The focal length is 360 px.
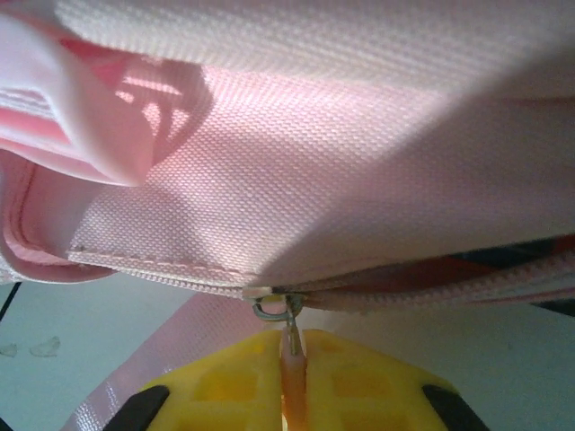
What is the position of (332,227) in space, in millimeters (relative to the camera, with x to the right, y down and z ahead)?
(8, 1, 64)

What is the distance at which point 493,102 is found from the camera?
55 mm

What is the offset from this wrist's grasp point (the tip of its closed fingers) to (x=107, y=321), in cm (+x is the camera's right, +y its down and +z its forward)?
(-6.6, 0.2, 3.2)

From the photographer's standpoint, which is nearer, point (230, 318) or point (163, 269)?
point (163, 269)

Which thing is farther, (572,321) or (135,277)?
(135,277)

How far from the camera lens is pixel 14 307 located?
0.146 m

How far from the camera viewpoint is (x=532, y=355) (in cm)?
7.8

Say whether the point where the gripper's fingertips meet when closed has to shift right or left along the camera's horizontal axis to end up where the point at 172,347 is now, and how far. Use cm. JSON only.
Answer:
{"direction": "left", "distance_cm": 3.9}

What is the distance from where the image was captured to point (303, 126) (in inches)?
2.45

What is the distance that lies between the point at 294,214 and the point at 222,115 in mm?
23

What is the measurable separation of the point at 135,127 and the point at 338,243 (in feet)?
0.137

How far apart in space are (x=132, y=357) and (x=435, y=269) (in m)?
0.098

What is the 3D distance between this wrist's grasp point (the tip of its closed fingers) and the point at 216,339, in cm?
2.8

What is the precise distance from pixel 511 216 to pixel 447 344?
40 millimetres

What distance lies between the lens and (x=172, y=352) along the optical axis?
0.365 ft

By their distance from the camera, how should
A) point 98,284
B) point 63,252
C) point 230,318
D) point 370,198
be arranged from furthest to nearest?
point 98,284
point 230,318
point 63,252
point 370,198

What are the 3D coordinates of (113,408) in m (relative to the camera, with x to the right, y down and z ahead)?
(-0.055, 0.060, 0.112)

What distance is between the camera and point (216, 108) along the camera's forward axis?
65mm

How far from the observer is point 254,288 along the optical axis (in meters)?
0.071

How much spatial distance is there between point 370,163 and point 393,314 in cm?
4.8

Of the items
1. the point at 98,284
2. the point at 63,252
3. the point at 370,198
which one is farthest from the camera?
the point at 98,284

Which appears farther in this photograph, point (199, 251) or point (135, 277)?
point (135, 277)

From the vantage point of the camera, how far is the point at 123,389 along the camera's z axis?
113 mm

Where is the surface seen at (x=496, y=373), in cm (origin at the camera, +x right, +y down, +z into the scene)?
(4.7, 3.5, 7.9)

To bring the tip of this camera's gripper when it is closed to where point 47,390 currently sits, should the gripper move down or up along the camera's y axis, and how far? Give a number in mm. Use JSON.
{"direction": "down", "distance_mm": 26}

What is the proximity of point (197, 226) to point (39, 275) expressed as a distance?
47mm

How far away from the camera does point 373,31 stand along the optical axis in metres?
0.045
